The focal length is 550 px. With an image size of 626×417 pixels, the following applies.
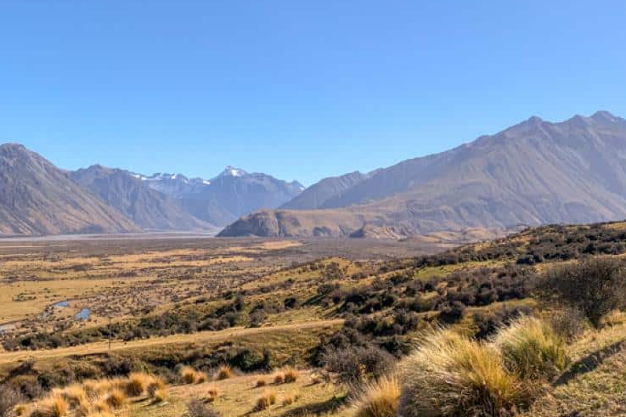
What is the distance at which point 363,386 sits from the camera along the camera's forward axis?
14.6 metres

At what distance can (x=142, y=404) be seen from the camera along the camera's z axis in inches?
780

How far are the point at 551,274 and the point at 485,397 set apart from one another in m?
16.8

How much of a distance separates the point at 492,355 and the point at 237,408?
39.2ft

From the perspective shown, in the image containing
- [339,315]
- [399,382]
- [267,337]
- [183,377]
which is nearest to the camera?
[399,382]

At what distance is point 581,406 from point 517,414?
2.43ft

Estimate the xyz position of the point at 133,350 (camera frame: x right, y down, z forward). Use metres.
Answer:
(-9.23, 7.22, 29.12)

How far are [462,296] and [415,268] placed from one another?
17148 mm

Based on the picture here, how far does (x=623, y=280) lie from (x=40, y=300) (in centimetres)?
7493

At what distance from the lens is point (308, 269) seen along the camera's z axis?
64.5 meters

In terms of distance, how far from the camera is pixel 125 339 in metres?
35.4

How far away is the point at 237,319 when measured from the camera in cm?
3980

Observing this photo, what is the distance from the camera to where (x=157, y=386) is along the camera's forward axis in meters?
21.6

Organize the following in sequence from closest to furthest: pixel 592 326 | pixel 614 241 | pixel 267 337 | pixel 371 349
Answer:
1. pixel 592 326
2. pixel 371 349
3. pixel 267 337
4. pixel 614 241

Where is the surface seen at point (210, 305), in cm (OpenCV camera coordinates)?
(-845, 784, 4615)

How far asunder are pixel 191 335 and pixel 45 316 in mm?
35408

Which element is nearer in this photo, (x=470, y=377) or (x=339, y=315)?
(x=470, y=377)

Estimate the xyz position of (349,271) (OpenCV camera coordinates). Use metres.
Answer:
(3.83, 6.51, 59.14)

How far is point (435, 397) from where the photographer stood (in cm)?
737

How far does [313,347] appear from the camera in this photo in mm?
29341

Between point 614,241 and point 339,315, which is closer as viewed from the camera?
point 339,315

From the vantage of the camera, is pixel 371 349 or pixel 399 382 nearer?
pixel 399 382

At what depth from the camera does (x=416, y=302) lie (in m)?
34.1
